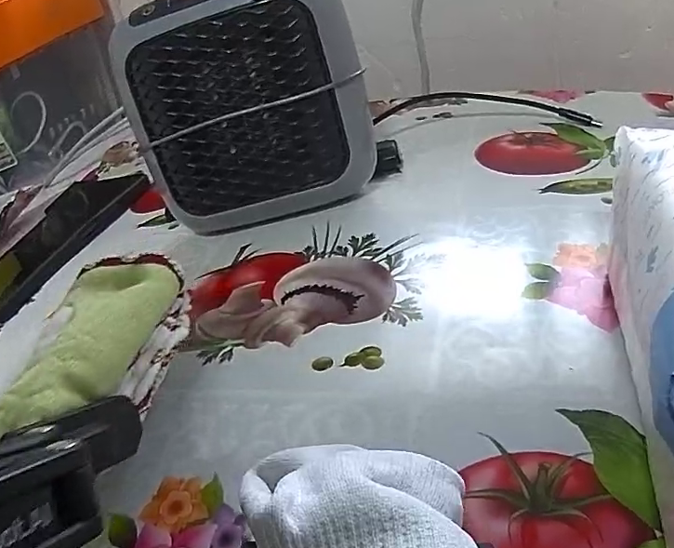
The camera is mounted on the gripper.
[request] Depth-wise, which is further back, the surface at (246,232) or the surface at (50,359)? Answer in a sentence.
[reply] I'd go with the surface at (246,232).
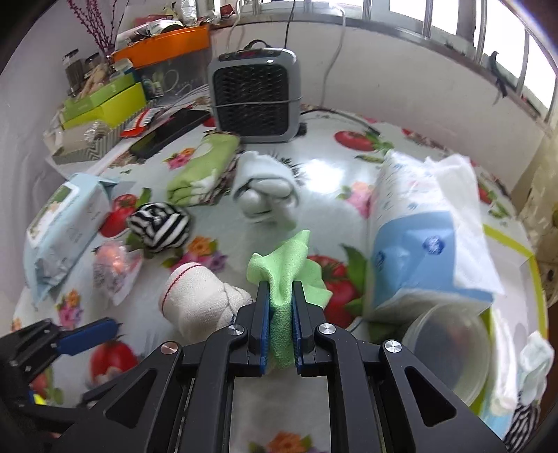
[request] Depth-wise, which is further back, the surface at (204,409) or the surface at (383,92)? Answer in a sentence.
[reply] I'd go with the surface at (383,92).
